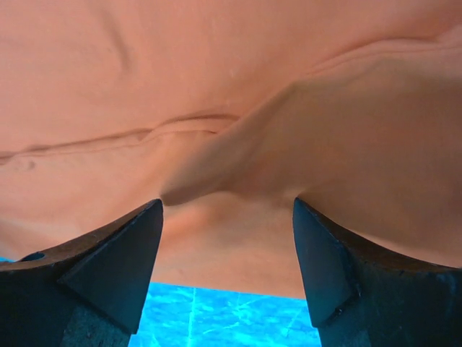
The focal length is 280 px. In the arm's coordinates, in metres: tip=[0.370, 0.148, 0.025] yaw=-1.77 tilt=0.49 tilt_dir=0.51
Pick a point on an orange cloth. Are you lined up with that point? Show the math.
Orange cloth: at (228, 108)
Spot straight below the gripper: (234, 195)
Error right in the image ≈ -0.003 m
Error up in the image ≈ 0.049 m
Image right, in the arm's axes = (cos(yaw), sin(yaw)) = (cos(-1.77), sin(-1.77)) = (-0.198, -0.980)
Image up, in the arm's axes = (-sin(yaw), cos(yaw)) = (0.980, -0.198)
Move = error right · image right + error up · image up = -0.003 · (-0.198, -0.980) + 0.049 · (0.980, -0.198) = (0.049, -0.007) m
Goal = tip + move = (0.370, 0.148) + (0.049, -0.007) = (0.419, 0.141) m
Distance to move = √(0.049² + (-0.007)²) = 0.049 m
Lined up (within 0.02 m)? 0.049 ≥ 0.02, so no
